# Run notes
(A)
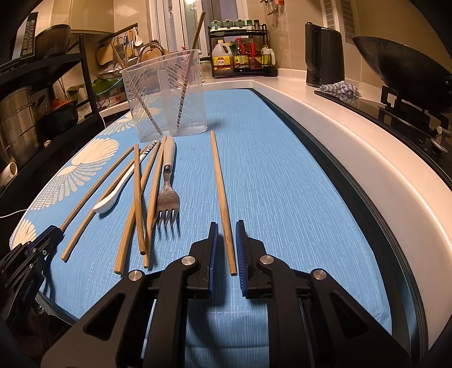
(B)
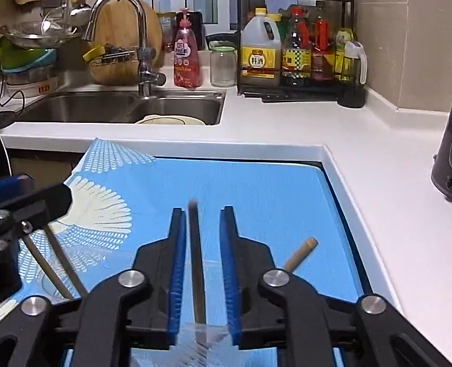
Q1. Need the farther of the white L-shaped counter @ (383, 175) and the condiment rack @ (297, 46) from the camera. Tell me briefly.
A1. Farther: the condiment rack

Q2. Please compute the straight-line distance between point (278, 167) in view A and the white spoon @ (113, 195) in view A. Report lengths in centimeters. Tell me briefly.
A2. Approximately 19.1 centimeters.

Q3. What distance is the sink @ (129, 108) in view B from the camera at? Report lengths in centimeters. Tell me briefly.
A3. Maybe 98.5 centimeters.

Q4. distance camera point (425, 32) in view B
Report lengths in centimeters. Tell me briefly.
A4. It's roughly 60.4 centimeters from the lens.

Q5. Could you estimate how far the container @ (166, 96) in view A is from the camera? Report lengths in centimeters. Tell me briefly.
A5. About 26.6 centimeters from the camera.

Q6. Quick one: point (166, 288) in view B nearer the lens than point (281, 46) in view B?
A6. yes

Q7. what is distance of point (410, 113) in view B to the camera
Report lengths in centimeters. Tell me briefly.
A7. About 70.6 centimeters.

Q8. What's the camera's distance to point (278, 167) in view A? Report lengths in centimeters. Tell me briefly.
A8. Approximately 19.1 centimeters.

